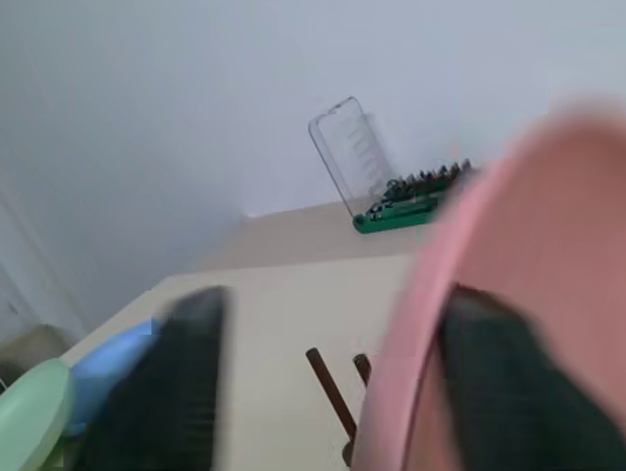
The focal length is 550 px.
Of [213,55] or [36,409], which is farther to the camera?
[213,55]

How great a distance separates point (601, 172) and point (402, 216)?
1.662ft

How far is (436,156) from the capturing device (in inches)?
29.02

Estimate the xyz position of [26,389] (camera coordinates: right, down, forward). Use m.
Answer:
(-0.326, 0.175, 0.589)

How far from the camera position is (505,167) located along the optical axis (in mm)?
109

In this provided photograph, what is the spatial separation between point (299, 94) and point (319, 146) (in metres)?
0.110

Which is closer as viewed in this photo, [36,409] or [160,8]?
[36,409]

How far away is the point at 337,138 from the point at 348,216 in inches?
4.41

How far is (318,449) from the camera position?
36.2 centimetres

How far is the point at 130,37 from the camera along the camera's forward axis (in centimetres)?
90.9

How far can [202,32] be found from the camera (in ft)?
2.732

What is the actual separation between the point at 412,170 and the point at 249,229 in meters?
0.328

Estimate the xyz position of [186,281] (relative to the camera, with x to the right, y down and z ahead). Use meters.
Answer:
(-0.201, 0.073, 0.854)

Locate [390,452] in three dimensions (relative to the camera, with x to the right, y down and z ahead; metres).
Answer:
(0.012, 0.033, 0.081)

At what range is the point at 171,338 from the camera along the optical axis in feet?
0.259

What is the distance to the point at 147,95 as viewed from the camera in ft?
3.135

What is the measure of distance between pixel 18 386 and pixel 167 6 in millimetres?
591

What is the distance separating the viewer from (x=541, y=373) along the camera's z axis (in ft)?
0.246

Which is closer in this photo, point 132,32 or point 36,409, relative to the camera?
point 36,409

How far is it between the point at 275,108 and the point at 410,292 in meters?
0.770

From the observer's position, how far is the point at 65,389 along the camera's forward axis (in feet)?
1.730
